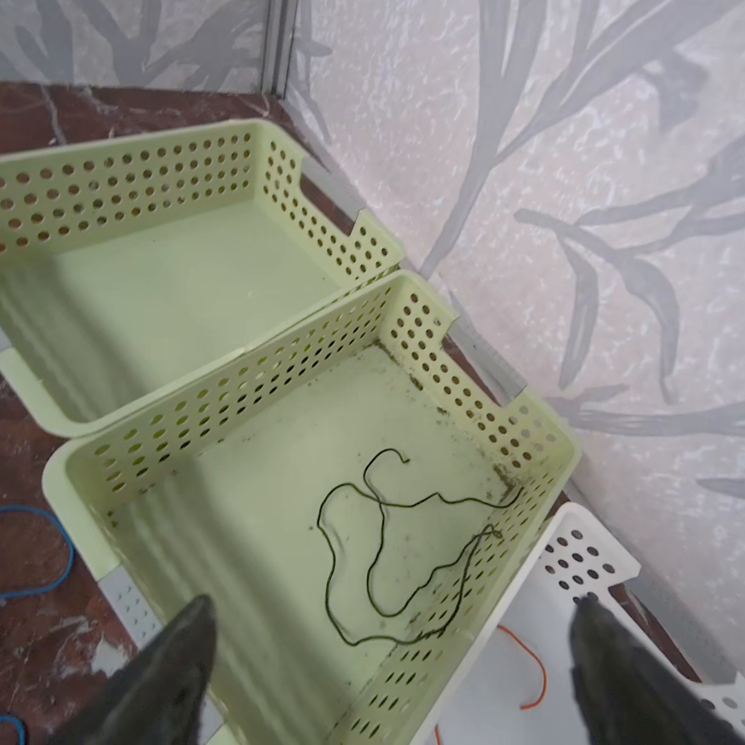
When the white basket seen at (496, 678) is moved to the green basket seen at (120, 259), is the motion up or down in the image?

up

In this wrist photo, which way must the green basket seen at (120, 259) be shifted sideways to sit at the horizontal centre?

right

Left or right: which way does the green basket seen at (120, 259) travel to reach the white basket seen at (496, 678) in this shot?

right

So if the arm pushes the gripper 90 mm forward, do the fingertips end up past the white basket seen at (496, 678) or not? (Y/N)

N

